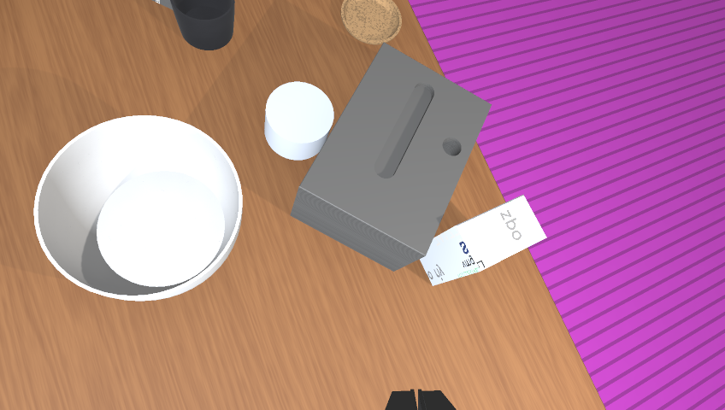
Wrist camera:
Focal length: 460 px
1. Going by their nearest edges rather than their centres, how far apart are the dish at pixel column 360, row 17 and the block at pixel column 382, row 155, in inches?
2 inches
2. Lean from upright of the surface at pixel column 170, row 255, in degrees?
90 degrees
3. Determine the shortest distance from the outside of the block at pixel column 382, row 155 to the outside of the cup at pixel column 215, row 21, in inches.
5 inches
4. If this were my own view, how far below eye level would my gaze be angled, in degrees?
69 degrees
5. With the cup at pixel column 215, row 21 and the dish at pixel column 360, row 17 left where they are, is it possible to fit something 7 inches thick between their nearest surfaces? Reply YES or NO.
NO
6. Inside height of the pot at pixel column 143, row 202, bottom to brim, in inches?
3 inches
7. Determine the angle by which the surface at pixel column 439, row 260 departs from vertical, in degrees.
0 degrees
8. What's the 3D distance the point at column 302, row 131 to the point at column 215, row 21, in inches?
5 inches
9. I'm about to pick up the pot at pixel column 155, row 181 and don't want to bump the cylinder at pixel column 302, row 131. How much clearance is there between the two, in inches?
2 inches
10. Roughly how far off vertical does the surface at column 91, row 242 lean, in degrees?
24 degrees
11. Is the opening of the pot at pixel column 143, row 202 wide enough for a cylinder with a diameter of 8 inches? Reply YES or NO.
NO
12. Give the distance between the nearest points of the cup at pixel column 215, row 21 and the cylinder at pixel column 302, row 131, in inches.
3 inches
